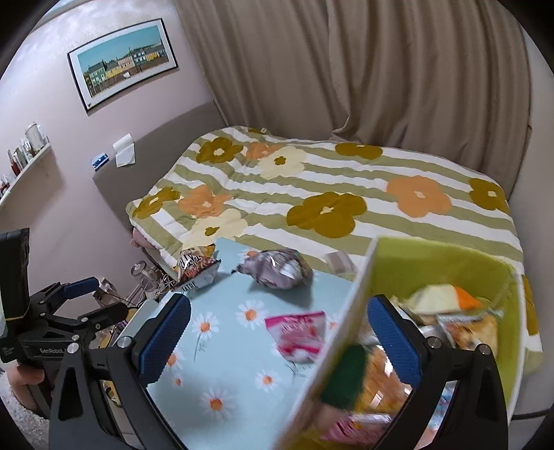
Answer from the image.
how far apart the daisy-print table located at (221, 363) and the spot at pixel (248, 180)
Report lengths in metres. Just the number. 0.929
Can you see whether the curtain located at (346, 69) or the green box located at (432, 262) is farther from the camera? curtain
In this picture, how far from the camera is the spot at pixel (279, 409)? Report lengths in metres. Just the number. 0.247
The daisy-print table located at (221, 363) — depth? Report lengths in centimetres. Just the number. 31.8
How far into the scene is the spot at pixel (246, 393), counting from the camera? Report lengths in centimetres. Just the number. 27.3
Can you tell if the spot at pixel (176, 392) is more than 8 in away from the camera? yes
